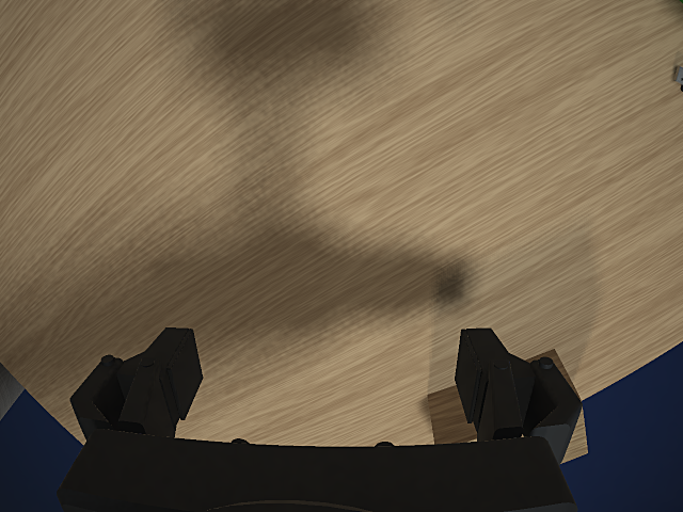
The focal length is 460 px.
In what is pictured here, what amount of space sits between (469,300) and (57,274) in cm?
23.1

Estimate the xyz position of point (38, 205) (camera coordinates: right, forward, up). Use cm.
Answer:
(-16.7, 21.3, 2.8)

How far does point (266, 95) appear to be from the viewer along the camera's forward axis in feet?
0.61

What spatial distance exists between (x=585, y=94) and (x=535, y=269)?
8.9 cm

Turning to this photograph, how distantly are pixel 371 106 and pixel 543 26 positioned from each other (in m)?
0.08

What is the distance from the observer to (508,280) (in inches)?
8.61

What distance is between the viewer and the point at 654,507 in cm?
154.3

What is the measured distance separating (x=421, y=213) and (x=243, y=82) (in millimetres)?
98

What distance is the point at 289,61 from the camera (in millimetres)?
179

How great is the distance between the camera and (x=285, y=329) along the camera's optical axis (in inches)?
9.35

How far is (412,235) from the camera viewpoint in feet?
0.69

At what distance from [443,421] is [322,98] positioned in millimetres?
173

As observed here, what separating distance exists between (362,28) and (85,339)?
235mm

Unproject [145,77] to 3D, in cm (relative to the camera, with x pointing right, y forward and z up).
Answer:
(-8.9, 18.3, 8.1)

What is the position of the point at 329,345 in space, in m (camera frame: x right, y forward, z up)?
(-0.007, 0.241, -0.048)

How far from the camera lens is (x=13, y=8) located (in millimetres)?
166

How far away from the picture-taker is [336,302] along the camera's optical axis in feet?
0.75

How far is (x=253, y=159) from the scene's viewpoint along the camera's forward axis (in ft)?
0.65
